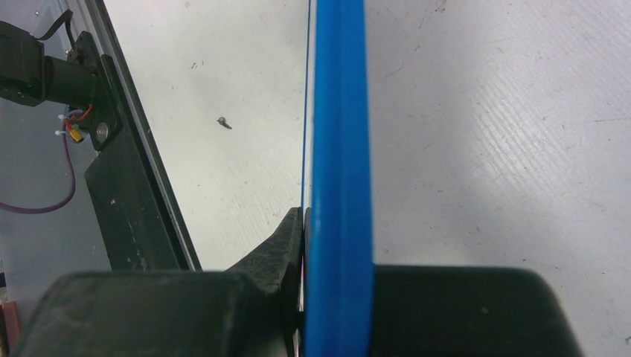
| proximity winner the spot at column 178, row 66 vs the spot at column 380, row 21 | the spot at column 380, row 21 |
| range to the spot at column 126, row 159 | 454 millimeters |
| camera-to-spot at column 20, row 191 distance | 646 millimeters |
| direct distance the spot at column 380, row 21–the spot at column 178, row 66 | 266 millimeters |
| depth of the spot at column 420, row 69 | 257 millimeters |
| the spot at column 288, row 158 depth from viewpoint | 318 millimeters |
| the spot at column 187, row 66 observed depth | 399 millimeters |
